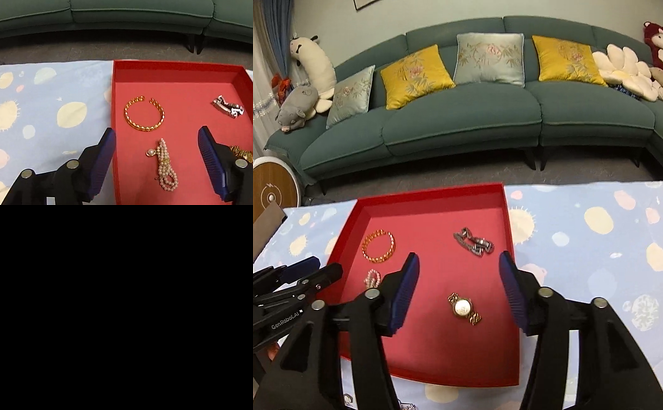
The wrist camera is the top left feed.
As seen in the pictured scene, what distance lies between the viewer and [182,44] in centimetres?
101.0

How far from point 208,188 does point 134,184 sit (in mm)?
96

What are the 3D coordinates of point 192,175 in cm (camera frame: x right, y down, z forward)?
(8.1, 9.8, 19.5)

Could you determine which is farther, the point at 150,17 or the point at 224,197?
the point at 150,17

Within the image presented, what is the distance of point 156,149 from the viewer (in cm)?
21.8

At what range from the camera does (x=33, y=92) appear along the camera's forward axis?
271 millimetres

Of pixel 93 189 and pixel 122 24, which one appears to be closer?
pixel 93 189

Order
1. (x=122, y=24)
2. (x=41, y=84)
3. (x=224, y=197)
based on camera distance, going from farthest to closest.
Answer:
(x=122, y=24) > (x=41, y=84) > (x=224, y=197)

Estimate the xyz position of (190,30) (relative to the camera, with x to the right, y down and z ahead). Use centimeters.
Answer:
(33.4, -38.3, 79.3)

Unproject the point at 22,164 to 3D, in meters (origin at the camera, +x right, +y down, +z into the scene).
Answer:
(-0.152, 0.089, 0.197)

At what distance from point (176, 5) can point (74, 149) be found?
731 mm

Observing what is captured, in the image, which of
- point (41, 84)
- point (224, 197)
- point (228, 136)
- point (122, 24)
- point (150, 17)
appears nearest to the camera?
point (224, 197)

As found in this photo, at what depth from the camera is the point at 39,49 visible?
96.6cm

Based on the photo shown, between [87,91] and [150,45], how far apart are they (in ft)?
2.654

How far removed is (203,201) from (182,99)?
0.165 metres

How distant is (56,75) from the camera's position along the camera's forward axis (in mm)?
294

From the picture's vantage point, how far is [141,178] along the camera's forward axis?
7.67 inches

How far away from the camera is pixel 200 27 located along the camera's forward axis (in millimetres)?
774

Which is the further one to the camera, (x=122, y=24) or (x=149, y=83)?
(x=122, y=24)

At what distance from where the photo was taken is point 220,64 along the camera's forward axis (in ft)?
0.833

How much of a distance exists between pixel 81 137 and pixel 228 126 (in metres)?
0.225

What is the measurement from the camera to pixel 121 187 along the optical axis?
0.186 metres

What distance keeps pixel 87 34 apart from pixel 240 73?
1012mm
